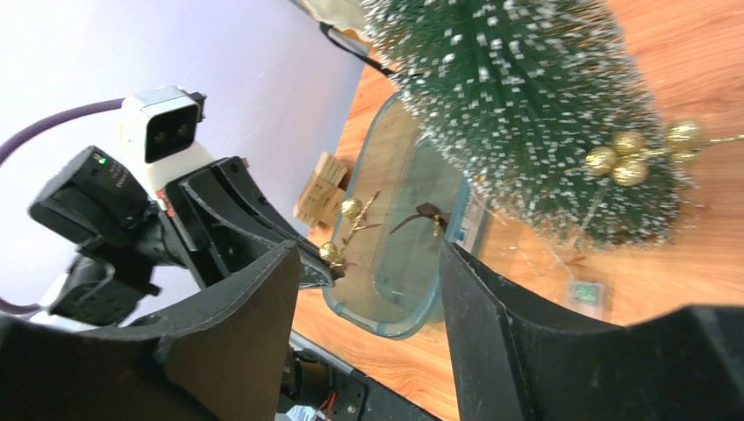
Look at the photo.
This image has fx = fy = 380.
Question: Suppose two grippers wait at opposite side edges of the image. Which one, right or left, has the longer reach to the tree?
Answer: Left

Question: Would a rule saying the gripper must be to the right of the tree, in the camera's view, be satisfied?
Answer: No

